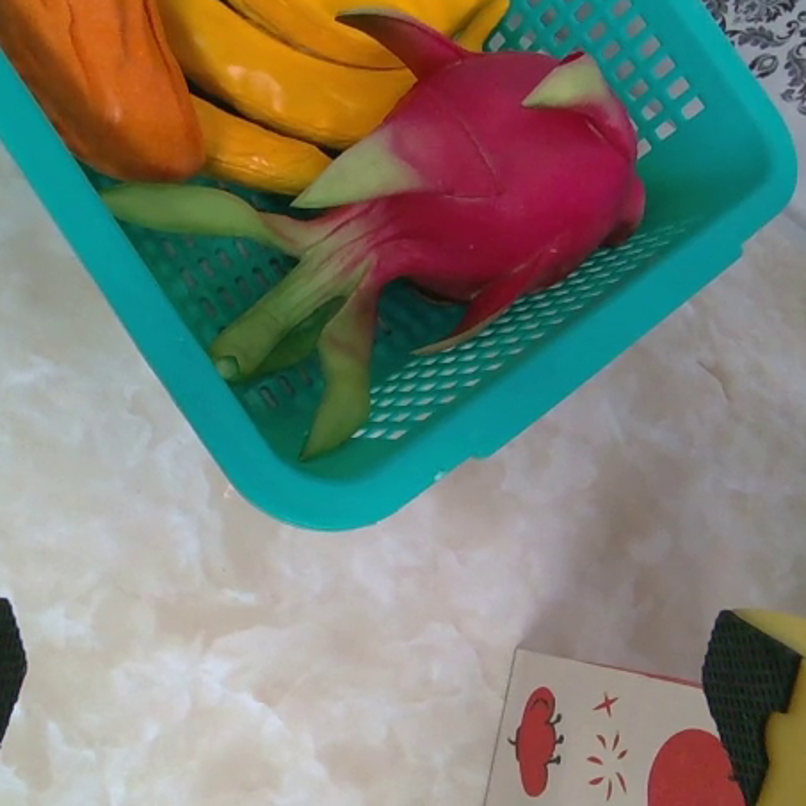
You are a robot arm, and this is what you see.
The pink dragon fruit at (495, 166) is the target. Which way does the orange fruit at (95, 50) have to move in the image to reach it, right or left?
Right
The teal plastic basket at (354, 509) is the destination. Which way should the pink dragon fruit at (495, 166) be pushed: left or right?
Left
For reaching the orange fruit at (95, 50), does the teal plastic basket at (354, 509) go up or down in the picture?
Up
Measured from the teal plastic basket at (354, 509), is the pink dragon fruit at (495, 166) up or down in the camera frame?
Up
